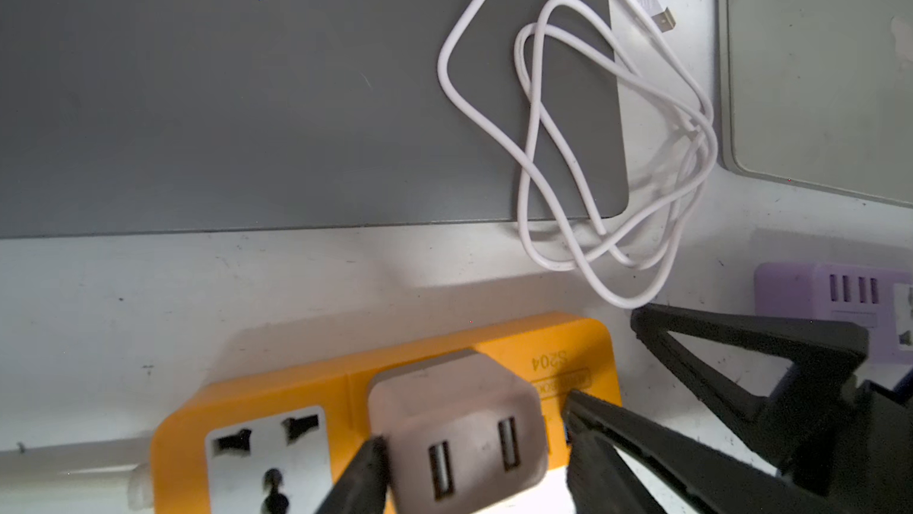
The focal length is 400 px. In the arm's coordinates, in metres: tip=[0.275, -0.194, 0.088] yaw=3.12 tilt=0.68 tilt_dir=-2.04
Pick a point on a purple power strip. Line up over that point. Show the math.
Purple power strip: at (819, 291)
Going straight down, the gripper lands at: (474, 454)
Offset right in the image ≈ 0.196 m
Offset up in the image ≈ 0.033 m
Image right, in the arm's axes = (cos(yaw), sin(yaw)) = (cos(3.12), sin(3.12)) = (-1.000, 0.022)
Image up, in the arm's axes = (-sin(yaw), cos(yaw)) = (-0.022, -1.000)
Move = offset right × image right + offset up × image up = 0.196 × (-1.000, 0.022) + 0.033 × (-0.022, -1.000) = (-0.197, -0.029) m
Goal = tip + move = (0.275, -0.194) + (-0.197, -0.029) = (0.078, -0.223) m
Distance to move = √((-0.197)² + (-0.029)²) = 0.199 m
Lined up before the move (within 0.02 m)? 0.199 ≥ 0.02, so no
